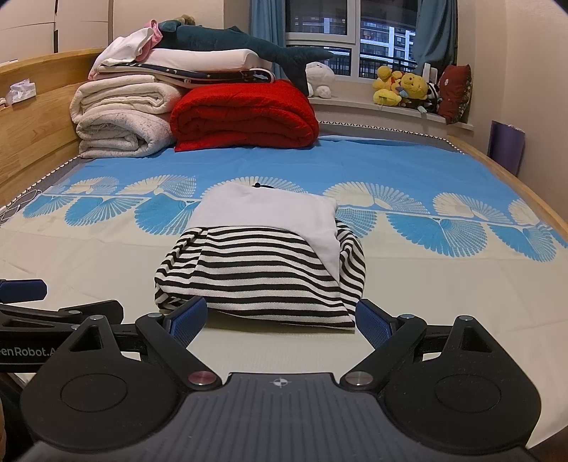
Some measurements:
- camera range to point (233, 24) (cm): 120.1
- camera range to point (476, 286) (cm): 37.3
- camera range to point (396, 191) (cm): 66.9
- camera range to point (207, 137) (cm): 94.4
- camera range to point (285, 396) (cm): 5.1
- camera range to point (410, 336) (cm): 7.6
